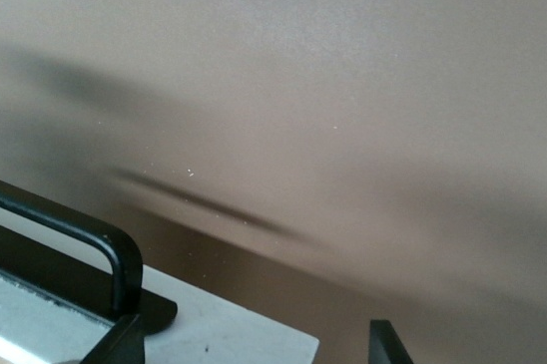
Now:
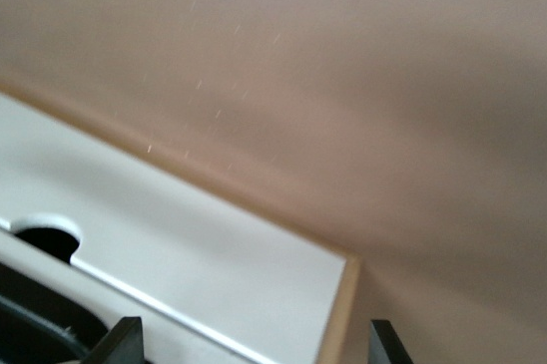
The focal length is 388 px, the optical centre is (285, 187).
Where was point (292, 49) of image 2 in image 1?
[257, 231]
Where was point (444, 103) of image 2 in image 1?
[369, 267]
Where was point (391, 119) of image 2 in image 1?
[333, 279]
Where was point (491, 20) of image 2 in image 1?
[389, 212]
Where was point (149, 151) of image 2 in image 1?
hidden
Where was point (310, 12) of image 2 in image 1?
[267, 207]
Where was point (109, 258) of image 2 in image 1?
out of view
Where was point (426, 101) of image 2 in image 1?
[356, 266]
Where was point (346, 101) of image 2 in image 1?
[298, 267]
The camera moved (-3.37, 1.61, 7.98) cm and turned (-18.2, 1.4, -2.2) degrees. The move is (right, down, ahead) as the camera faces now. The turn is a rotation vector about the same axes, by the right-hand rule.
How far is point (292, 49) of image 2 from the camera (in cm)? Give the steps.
Match in image 1: (257, 231)
Lens distortion: small
Without the rotation = (257, 231) rotated by (18.2, -1.4, 2.2) degrees = (248, 105)
Shift in y = 105 - 49 = 56 px
Pixels from centre = 105 - 187 = -82 px
Depth = (focal length × move down - pixels from centre × move ahead) / shift = (388 × 1.61 - (-82) × 7.98) / 56 = (624.68 - (-654.36)) / 56 = 1279.04 / 56 = 22.8 cm
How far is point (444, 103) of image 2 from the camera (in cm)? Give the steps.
Match in image 1: (369, 267)
Lens distortion: small
Without the rotation = (369, 267) rotated by (18.2, -1.4, 2.2) degrees = (357, 145)
Shift in x = 357 - 444 = -87 px
Pixels from centre = 357 - 285 = 72 px
Depth = (focal length × move right - pixels from centre × move ahead) / shift = (388 × (-3.37) - 72 × 7.98) / (-87) = (-1307.56 - 574.56) / (-87) = -1882.12 / (-87) = 21.6 cm
